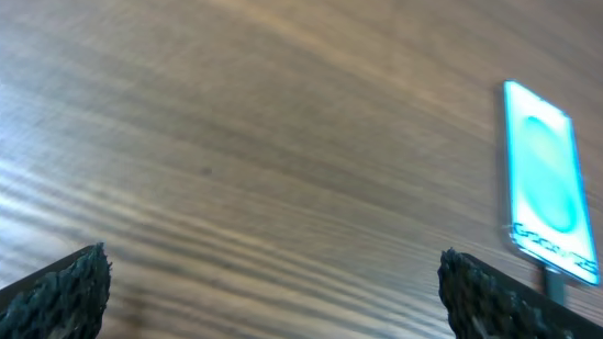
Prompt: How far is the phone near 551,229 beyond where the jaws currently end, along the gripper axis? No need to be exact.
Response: Around 4 inches

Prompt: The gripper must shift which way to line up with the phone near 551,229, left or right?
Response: Right

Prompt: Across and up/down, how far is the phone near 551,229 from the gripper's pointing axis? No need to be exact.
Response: 7 inches to the right, 3 inches down

